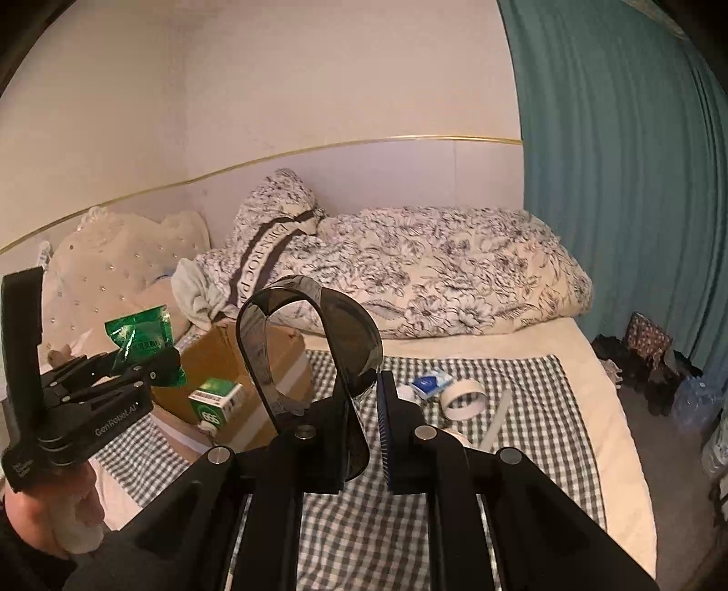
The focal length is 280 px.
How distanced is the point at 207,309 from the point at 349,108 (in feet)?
3.75

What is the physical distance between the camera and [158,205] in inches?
53.96

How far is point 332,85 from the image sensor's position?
3.648 feet

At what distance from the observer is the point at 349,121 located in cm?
118.6

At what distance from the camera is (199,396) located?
0.45 metres

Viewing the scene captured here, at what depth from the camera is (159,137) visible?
1.26m

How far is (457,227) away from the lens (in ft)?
2.84

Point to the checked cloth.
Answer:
[540, 460]

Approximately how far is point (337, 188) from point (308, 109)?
0.49 meters

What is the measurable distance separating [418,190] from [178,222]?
1492mm

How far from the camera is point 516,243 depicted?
744 millimetres

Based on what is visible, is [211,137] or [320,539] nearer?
[320,539]

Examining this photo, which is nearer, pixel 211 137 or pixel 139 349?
pixel 139 349

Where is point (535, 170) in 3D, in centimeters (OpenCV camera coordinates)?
(82.3, -64.9, 104.7)

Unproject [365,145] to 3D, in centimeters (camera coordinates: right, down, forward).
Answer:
(0.8, -78.7, 122.0)

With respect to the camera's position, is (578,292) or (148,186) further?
(148,186)

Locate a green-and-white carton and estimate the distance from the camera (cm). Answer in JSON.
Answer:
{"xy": [216, 403], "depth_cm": 43.6}

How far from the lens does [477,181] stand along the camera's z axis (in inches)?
44.96

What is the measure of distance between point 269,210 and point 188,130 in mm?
1350
